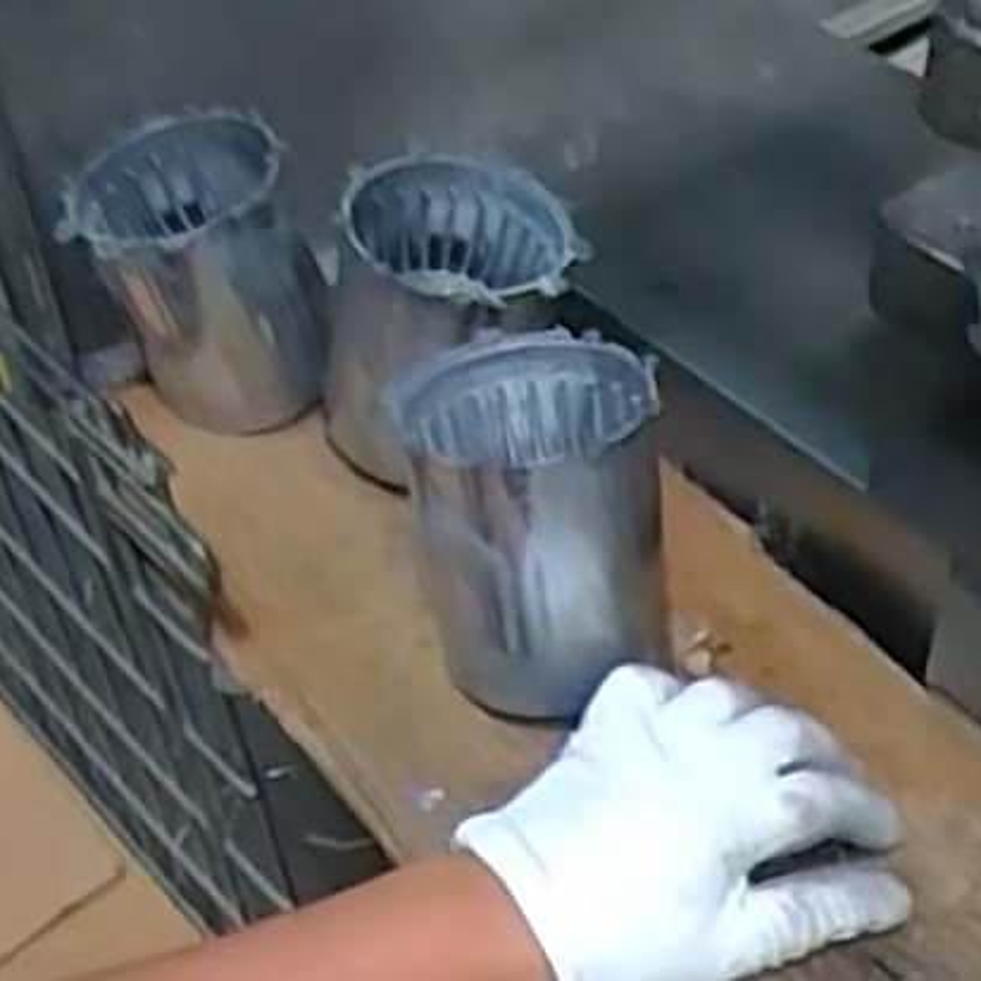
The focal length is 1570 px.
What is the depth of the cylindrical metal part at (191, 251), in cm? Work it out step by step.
Opposite edges: (126, 131), (307, 411)
True size: about 15.3 cm
Apparent size = sqrt((307 - 126)^2 + (411 - 131)^2) = 333 px
Depth = focal length * true size / apparent size = 1570 * 15.3 / 333 = 72.1 cm
